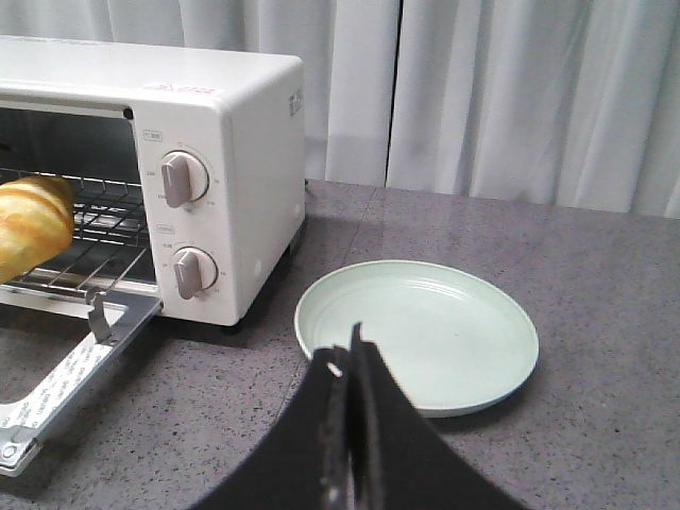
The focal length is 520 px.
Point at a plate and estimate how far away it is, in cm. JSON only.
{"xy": [457, 342], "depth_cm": 44.2}
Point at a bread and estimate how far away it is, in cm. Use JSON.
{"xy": [36, 202], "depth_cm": 39.5}
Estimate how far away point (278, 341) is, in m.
0.443
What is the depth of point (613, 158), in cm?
67.7
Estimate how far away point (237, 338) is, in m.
0.445
